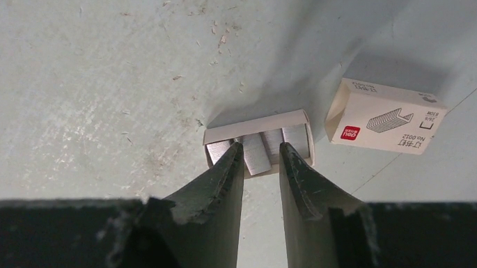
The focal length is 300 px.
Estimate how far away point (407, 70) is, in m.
0.156
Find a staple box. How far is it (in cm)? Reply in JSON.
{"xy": [383, 117], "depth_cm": 14.9}
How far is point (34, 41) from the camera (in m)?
0.131
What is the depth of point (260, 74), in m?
0.149
